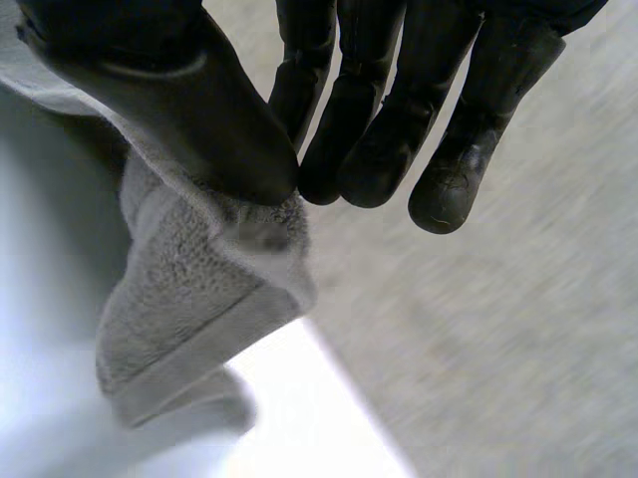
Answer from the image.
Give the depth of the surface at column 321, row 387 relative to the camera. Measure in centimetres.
54.5
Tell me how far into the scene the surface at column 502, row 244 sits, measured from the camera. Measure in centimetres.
55.0
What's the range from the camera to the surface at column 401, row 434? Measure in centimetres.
59.1
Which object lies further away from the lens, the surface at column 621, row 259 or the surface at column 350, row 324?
surface at column 350, row 324
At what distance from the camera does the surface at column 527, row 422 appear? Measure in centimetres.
53.1
